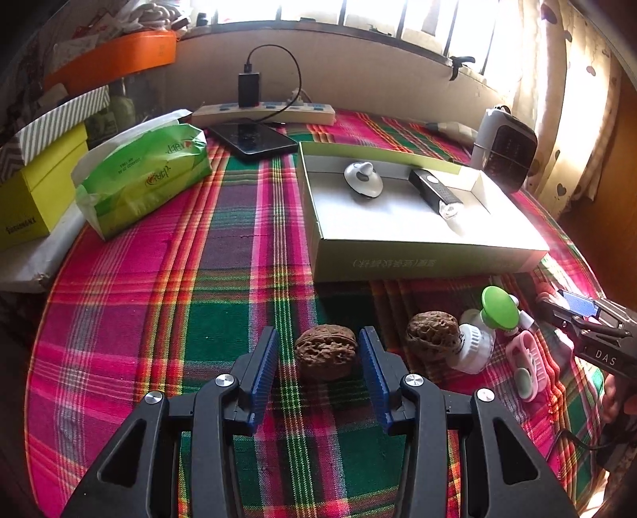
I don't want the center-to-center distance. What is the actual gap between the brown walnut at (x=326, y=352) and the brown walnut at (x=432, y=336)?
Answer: 3.1cm
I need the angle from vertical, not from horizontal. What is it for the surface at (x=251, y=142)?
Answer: 89 deg
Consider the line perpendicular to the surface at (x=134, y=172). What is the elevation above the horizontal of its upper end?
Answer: 71 deg
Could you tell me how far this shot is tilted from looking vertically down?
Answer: 43 deg
